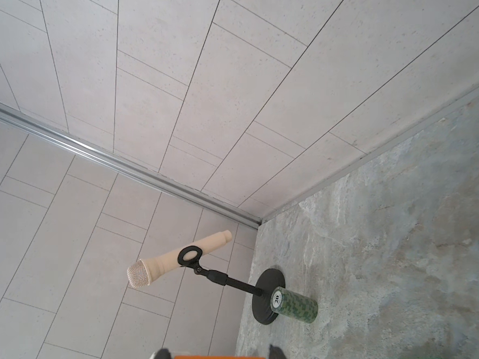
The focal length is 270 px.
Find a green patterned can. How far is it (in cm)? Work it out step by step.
Position in the image: (293, 305)
Opposite edges: (271, 297), (317, 313)
Size in the image = sqrt((317 - 271)^2 + (313 - 297)^2) = 49 px
True size: about 8.3 cm
Depth = focal length * true size / size in the image = 270 * 8.3 / 49 = 45.7 cm
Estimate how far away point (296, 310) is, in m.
0.452
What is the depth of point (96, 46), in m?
0.466
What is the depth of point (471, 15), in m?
0.289
